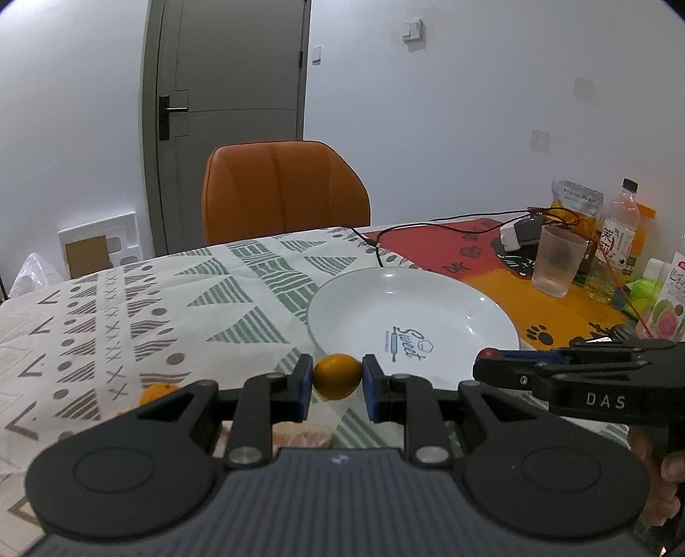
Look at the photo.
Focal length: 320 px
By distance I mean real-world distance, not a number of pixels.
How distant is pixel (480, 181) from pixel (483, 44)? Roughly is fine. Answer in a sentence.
It's about 44 cm.
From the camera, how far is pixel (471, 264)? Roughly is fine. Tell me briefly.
52 cm or so.
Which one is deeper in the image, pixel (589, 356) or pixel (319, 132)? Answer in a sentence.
The farther one is pixel (319, 132).
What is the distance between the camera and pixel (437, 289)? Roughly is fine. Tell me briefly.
Looks like 36 cm.
